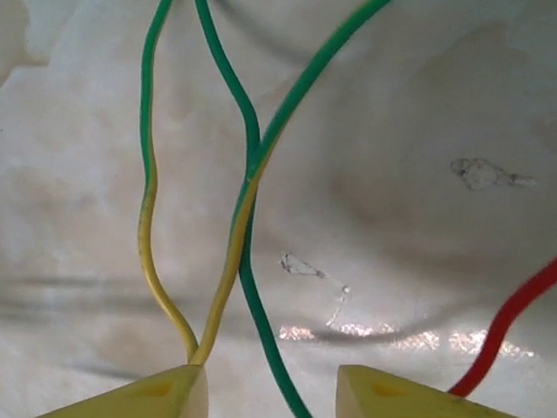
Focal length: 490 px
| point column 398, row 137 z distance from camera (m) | 0.112 |
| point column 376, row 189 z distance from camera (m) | 0.117 |
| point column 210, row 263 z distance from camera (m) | 0.145 |
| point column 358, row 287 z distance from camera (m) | 0.125 |
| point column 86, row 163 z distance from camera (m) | 0.159 |
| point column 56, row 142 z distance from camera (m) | 0.164 |
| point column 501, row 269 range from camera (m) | 0.108 |
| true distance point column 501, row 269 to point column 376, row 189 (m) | 0.033 |
